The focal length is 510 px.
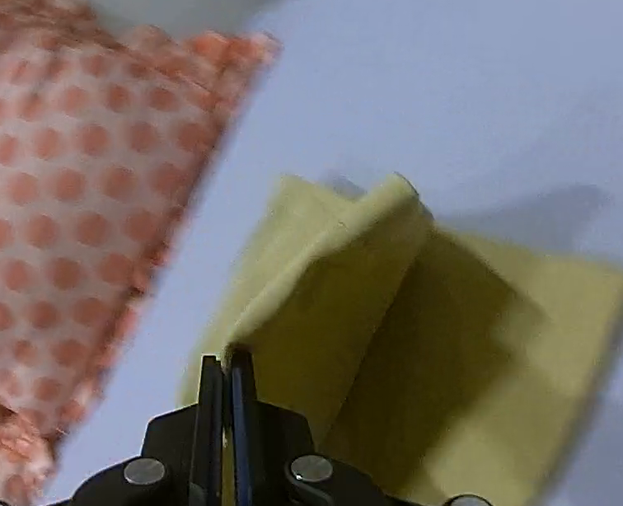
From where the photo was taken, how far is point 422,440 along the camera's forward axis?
0.151 meters

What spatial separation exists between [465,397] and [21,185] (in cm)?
37.7

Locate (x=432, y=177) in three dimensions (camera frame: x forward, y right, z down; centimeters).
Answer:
(20.8, 5.1, -3.1)

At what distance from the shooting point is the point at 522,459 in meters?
0.124

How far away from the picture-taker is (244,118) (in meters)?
0.421

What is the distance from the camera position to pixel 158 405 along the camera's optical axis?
307 mm

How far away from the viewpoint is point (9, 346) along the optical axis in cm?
38.7

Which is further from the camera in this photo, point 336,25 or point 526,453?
point 336,25

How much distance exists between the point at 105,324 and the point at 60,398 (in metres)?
0.087

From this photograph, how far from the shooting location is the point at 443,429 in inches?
5.81

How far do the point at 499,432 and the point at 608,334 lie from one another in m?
0.041

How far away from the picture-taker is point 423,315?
0.176 meters

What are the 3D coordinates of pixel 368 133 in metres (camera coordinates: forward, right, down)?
(0.259, 0.031, -0.062)

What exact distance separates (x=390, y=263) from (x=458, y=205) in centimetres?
5.2

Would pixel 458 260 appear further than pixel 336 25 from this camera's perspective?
No

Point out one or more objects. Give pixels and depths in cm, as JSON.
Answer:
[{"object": "sheet", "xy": [599, 53], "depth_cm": 15.8}, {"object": "pants", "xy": [475, 333], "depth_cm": 15.6}]

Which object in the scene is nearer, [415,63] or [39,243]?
[415,63]

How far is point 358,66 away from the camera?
30.1 centimetres
